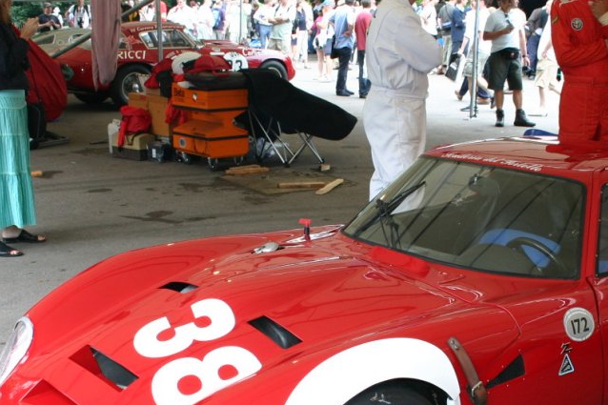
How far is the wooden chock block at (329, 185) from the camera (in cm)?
880.5
